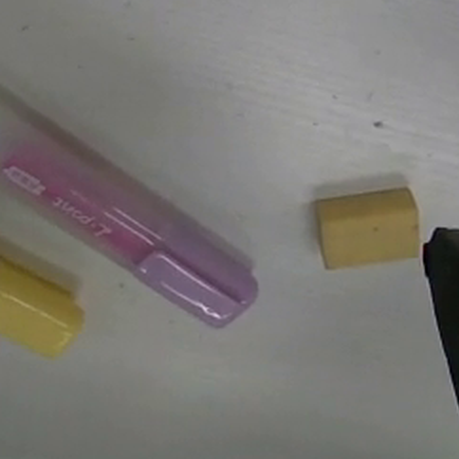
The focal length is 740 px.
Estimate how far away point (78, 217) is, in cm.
23.1
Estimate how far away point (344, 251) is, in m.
0.249
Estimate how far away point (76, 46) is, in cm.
21.4
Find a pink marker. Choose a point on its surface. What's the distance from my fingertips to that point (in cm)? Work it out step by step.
Where the fingertips would meet: pixel (205, 243), depth ≈ 14.9 cm
Pink marker: pixel (8, 143), depth ≈ 22.0 cm
Forward = object depth - fingertip depth = 22.0 - 14.9 = 7.1 cm
Right of the fingertips ≈ -6.1 cm
Down from the fingertips ≈ -2.2 cm
Straight-line distance = √(forward² + right² + down²) = √(7.1² + (-6.1)² + (-2.2)²) = 9.6 cm
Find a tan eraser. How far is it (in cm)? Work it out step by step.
Location: (367, 228)
Edges: (319, 236), (418, 221)
Span in the image = √((418 - 319)² + (236 - 221)²) = 100 px
Real span ≈ 3.3 cm
Distance = focal length · real span / span in the image = 740 · 3.3 / 100 = 24.4 cm
